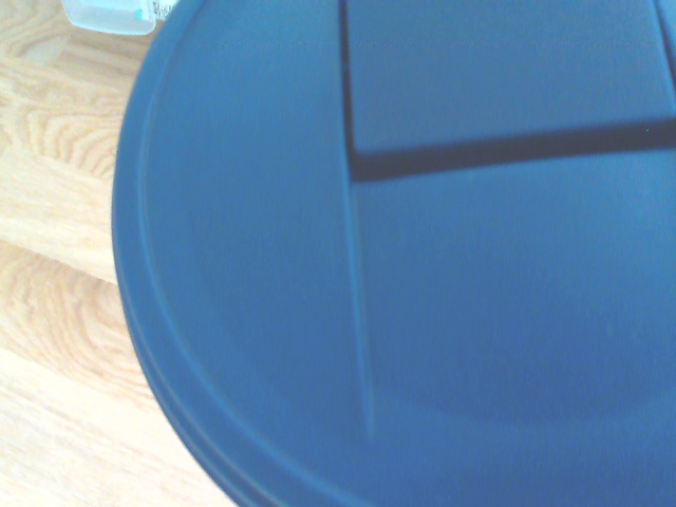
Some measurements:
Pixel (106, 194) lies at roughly 0.35 m from the camera.
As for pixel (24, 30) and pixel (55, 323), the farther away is pixel (24, 30).
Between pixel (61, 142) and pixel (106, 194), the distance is 0.04 m.
